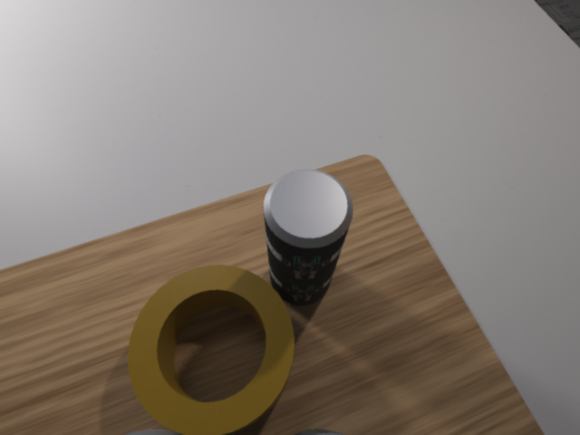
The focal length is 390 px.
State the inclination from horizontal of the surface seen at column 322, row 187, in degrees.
Approximately 0 deg
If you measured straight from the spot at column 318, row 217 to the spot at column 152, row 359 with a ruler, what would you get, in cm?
Approximately 15.4 cm
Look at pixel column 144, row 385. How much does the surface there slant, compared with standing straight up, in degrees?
Approximately 90 deg
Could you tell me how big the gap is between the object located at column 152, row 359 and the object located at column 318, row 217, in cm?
Approximately 0.6 cm
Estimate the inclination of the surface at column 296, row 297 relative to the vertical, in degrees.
Approximately 0 deg
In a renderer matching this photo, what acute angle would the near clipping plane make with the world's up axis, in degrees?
Approximately 62 deg
